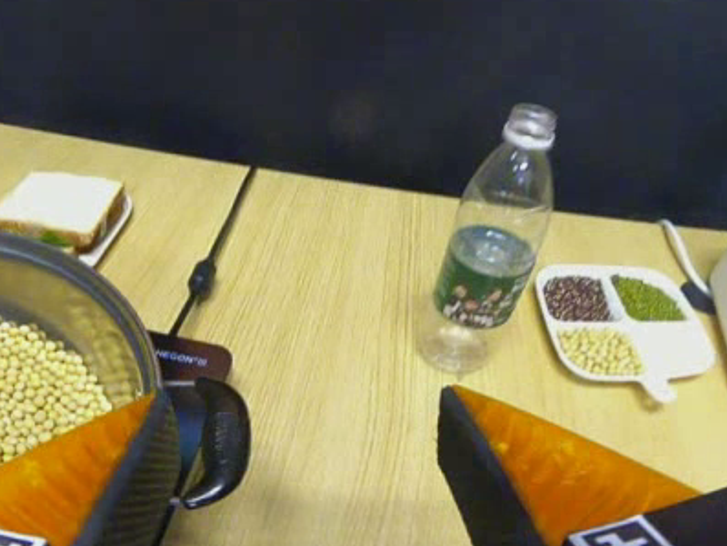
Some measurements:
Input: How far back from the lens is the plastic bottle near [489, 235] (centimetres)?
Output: 36.0 cm
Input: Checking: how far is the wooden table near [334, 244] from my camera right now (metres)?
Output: 0.553 m
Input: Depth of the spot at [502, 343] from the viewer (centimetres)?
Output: 47.5 cm
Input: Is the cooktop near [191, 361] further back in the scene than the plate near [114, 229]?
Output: No
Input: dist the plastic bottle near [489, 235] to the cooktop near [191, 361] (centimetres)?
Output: 20.8 cm
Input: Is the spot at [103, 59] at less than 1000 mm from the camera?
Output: Yes
